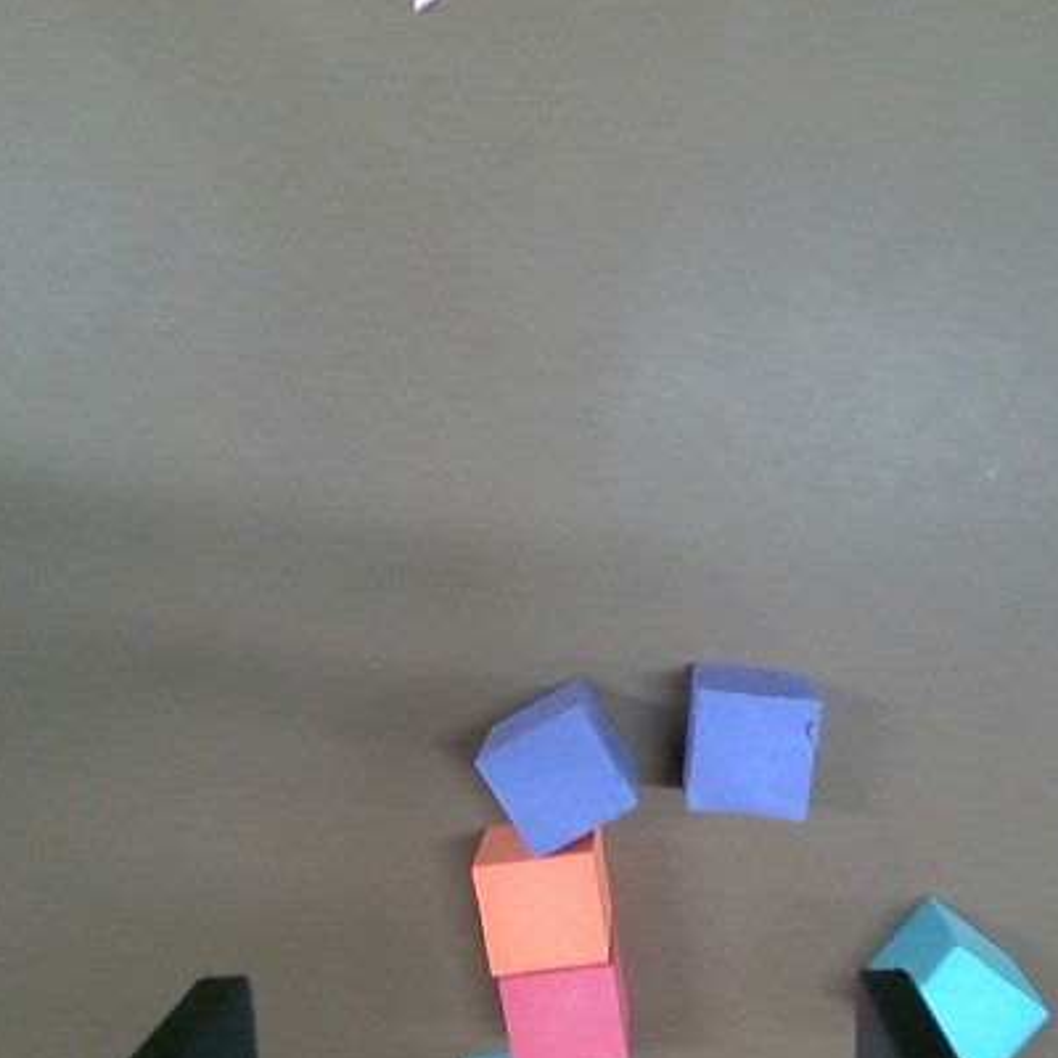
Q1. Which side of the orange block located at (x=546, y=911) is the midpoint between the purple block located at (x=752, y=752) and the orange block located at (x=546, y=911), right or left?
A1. Right

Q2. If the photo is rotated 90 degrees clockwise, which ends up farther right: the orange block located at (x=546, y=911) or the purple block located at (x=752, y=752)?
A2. The purple block

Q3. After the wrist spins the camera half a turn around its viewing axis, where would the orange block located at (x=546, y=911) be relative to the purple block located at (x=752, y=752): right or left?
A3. Right

